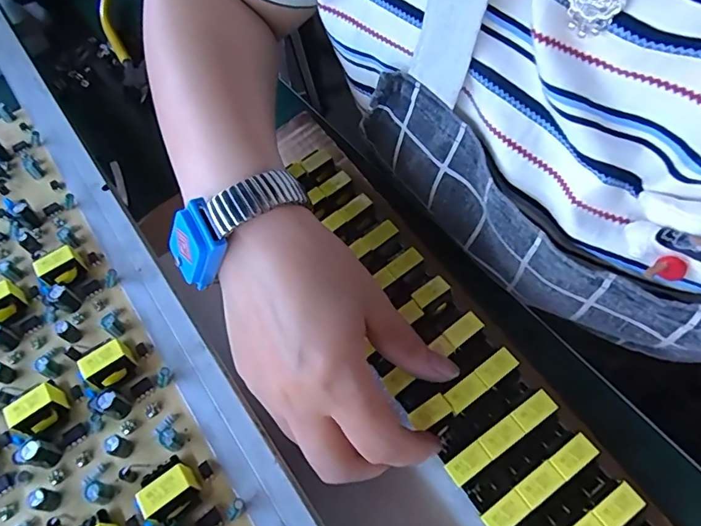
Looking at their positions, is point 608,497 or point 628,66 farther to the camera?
point 608,497

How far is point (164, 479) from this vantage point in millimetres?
200

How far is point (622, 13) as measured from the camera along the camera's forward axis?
165 mm

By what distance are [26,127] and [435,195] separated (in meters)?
0.29

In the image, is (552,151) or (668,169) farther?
(552,151)

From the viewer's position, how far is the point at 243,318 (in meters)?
0.22

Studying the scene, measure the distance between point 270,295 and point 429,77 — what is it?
0.13m

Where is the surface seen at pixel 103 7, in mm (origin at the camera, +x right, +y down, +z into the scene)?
(-243, -251, 445)

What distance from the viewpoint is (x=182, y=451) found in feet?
0.73

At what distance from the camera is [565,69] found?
7.18 inches

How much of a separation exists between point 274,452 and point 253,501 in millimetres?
20

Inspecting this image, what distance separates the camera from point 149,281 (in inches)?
10.35

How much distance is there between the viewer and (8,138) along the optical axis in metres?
0.32

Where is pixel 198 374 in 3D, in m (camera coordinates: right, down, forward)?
(-0.075, 0.054, 0.238)

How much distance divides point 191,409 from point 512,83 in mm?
207

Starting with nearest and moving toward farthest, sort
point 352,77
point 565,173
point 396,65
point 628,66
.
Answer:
point 628,66 < point 565,173 < point 396,65 < point 352,77

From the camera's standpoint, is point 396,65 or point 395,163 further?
point 395,163

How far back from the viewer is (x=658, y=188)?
0.18 m

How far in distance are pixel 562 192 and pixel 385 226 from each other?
106mm

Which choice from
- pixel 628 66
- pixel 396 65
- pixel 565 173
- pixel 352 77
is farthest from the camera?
pixel 352 77

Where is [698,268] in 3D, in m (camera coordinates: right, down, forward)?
(0.117, 0.001, 0.169)

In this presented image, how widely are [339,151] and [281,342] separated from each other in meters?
0.18

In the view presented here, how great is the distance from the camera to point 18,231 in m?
0.28
